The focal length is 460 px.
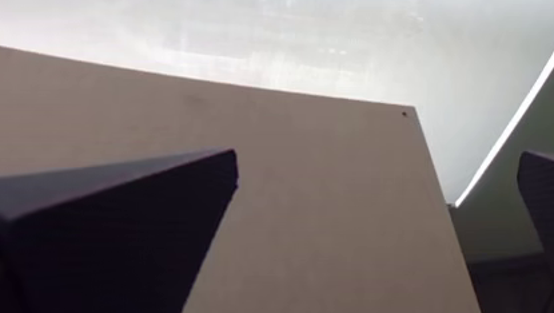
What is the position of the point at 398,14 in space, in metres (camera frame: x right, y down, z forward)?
(0.175, -0.206, 0.628)

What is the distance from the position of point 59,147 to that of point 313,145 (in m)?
0.313

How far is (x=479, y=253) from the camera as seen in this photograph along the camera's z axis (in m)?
1.292

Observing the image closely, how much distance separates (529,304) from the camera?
1.394 m

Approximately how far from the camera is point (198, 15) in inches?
24.46

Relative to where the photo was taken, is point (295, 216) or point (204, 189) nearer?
point (204, 189)

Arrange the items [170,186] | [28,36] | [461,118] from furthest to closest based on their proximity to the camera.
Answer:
[461,118]
[28,36]
[170,186]

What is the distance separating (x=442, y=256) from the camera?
49.2cm

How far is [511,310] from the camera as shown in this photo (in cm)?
137.8

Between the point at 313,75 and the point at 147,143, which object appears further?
the point at 313,75

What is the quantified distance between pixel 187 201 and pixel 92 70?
0.563m

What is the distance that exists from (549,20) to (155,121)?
63.0cm

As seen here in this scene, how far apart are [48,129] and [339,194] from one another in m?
0.358

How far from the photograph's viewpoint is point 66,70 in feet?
1.899

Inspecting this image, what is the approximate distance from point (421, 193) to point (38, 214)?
0.536m

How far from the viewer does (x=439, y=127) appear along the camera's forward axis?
0.826 meters

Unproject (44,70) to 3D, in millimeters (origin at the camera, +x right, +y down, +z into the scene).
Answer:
(-325, -96, 570)

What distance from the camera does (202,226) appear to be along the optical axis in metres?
0.099

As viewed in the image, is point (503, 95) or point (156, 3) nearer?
point (156, 3)

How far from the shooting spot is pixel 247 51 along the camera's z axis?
2.203ft

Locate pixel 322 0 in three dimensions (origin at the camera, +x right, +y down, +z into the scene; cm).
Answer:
(6.0, -21.5, 60.9)

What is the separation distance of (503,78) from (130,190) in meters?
0.799

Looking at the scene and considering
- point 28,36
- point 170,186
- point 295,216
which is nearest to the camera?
point 170,186
